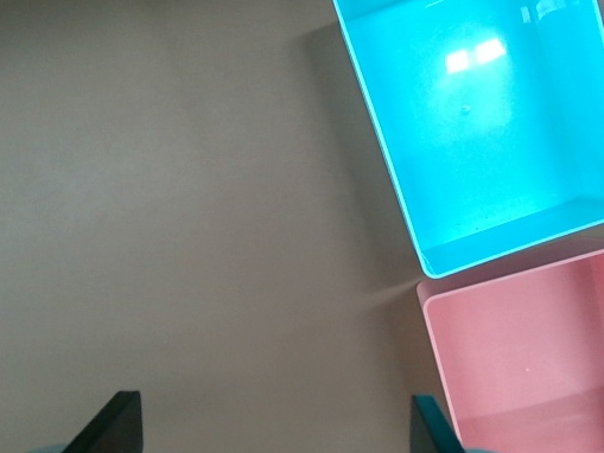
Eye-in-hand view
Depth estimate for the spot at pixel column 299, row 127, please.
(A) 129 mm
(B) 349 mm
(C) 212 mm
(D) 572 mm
(D) 572 mm

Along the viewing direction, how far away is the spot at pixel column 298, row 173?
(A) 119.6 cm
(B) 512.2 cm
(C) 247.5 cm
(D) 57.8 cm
(D) 57.8 cm

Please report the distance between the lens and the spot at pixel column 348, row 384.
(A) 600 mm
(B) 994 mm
(A) 600 mm

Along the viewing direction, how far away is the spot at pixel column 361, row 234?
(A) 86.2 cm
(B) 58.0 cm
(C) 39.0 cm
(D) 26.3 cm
(B) 58.0 cm

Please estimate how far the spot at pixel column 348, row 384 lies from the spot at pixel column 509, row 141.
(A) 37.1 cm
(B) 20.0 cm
(A) 37.1 cm

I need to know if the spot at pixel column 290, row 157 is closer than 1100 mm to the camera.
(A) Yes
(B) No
(A) Yes

